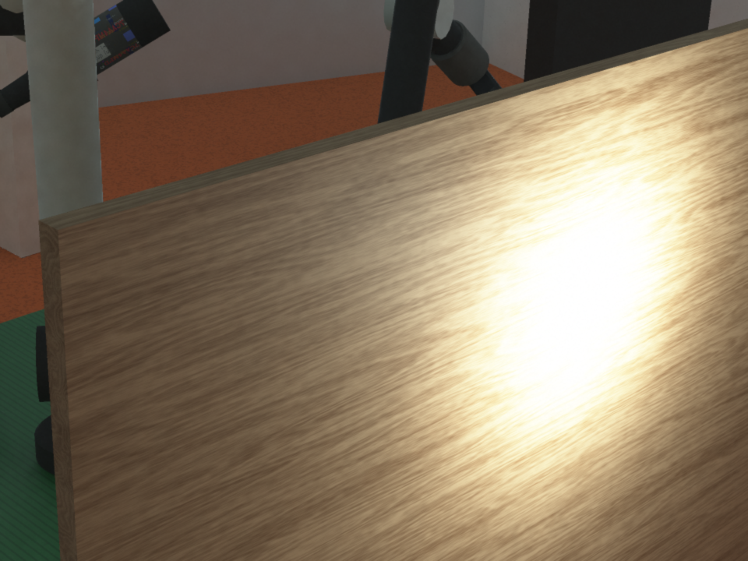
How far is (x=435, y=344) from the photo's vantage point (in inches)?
45.74

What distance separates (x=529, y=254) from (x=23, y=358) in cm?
87.5

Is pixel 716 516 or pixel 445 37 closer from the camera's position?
pixel 716 516

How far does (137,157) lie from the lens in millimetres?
4713

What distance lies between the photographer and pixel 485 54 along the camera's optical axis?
1.93m

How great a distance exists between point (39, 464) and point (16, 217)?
93.36 inches

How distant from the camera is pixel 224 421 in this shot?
101.5 cm

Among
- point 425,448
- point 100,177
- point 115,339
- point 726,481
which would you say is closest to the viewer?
point 115,339

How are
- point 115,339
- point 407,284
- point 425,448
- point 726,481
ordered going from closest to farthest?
point 115,339, point 407,284, point 425,448, point 726,481

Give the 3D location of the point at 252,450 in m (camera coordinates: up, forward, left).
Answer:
(-0.120, 1.045, 0.086)

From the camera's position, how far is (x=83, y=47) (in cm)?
138.4

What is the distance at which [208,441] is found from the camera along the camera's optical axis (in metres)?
1.01

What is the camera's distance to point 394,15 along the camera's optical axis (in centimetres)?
167.1

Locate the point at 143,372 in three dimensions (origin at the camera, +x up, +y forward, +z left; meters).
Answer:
(-0.059, 0.947, 0.147)

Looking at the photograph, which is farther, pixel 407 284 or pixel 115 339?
pixel 407 284

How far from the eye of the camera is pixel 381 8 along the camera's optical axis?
558.1 cm

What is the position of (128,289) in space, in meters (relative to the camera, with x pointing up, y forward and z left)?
(-0.006, 0.916, 0.151)

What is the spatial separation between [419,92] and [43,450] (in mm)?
576

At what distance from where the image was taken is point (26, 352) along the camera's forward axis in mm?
1885

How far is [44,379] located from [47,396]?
0.03 meters

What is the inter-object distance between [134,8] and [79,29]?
41.5 centimetres

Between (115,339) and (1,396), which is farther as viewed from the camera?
(1,396)

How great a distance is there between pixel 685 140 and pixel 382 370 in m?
0.40
